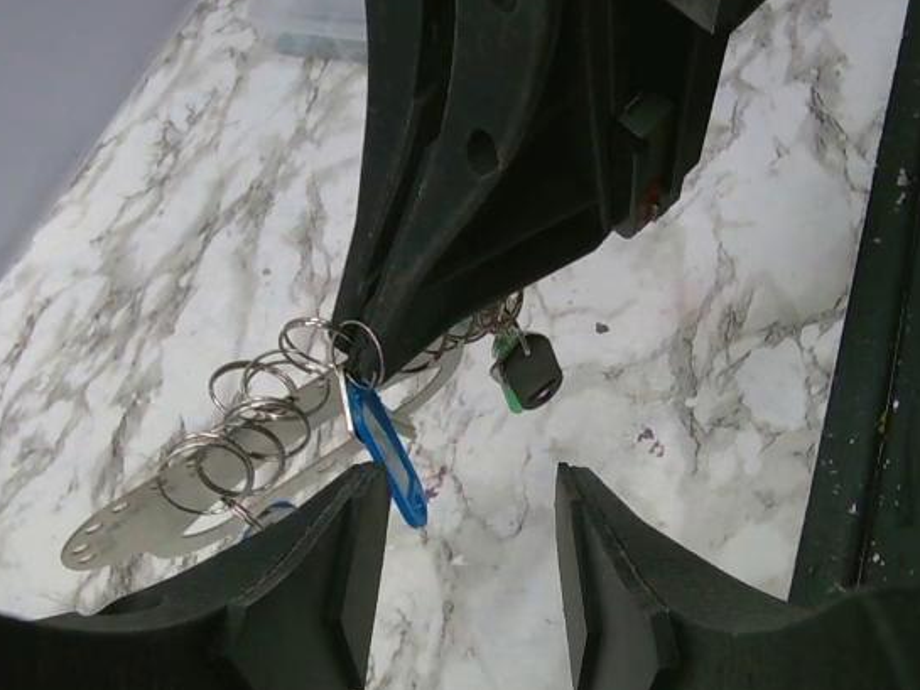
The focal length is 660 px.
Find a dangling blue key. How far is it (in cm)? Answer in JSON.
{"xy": [365, 410], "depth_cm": 18.1}
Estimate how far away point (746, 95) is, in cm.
48.0
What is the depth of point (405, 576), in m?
0.391
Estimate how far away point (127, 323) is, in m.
0.542
